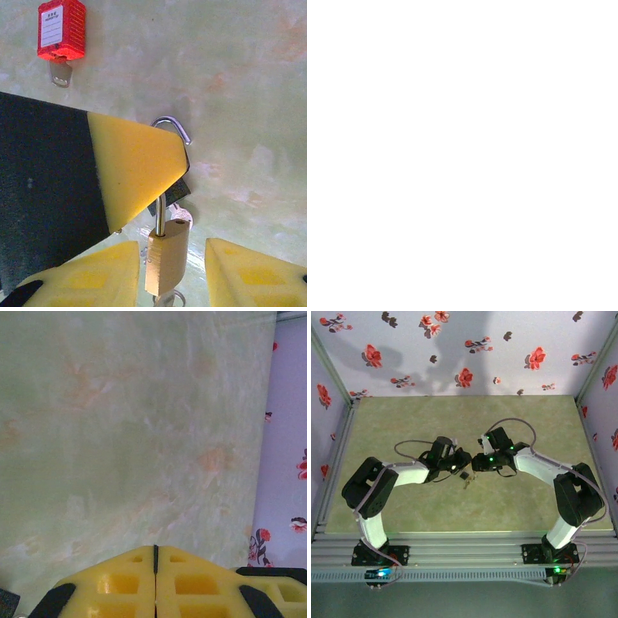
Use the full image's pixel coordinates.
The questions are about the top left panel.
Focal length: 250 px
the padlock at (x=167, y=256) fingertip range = 0.1 in.
